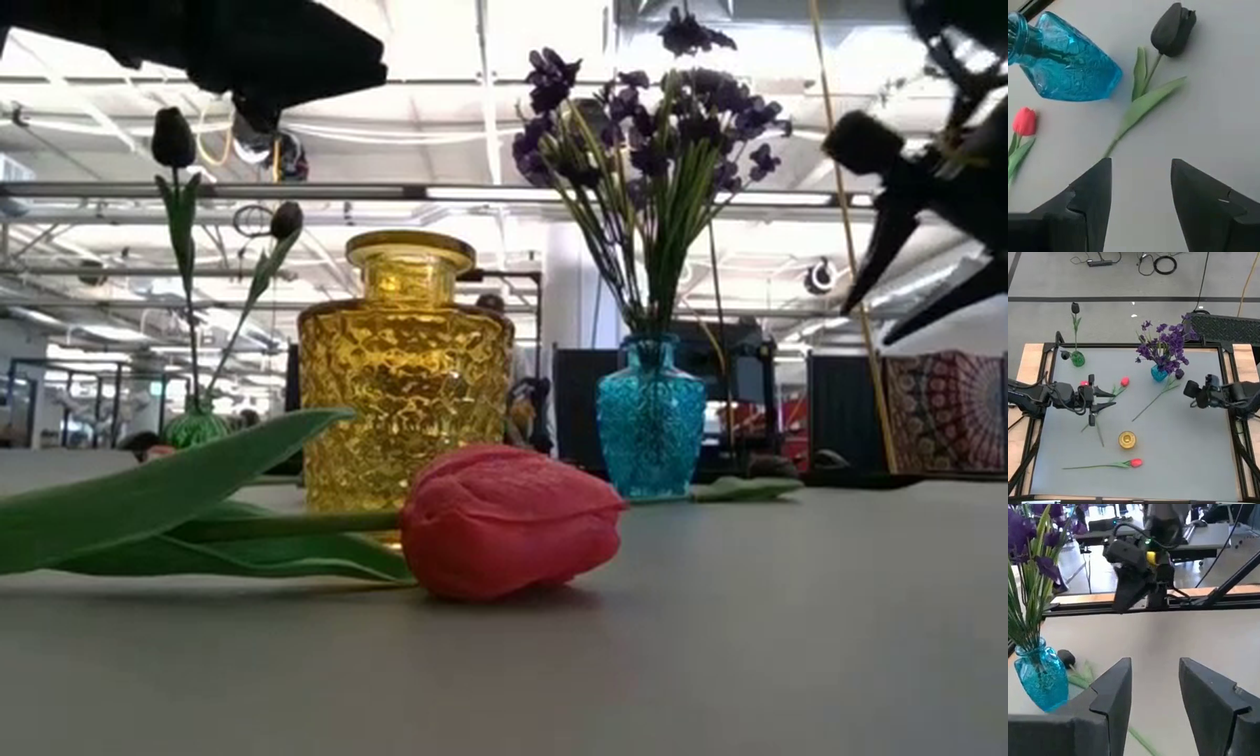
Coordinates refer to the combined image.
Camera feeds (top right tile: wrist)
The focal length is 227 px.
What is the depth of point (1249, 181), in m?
0.179
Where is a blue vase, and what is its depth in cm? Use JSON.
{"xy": [1068, 62], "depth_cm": 21.1}
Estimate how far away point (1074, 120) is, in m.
0.320
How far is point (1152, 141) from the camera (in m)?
0.238
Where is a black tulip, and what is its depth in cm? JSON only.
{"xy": [1172, 29], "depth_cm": 20.8}
